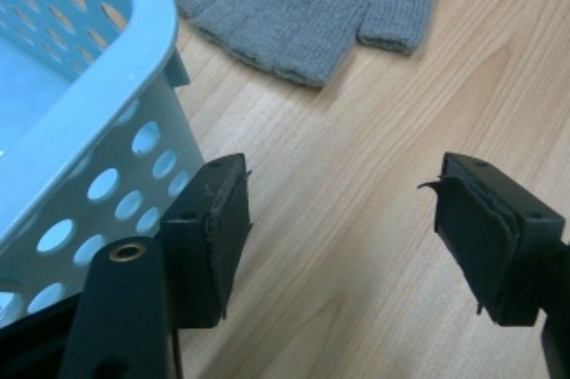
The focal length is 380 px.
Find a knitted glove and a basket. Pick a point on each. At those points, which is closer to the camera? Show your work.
Knitted glove: pixel (289, 25), depth ≈ 17.0 cm
Basket: pixel (75, 159), depth ≈ 6.3 cm
Comparison: 6.3 < 17.0
Closer to the camera: basket
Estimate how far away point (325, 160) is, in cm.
15.4
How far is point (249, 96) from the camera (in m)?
0.164
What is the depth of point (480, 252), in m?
0.086
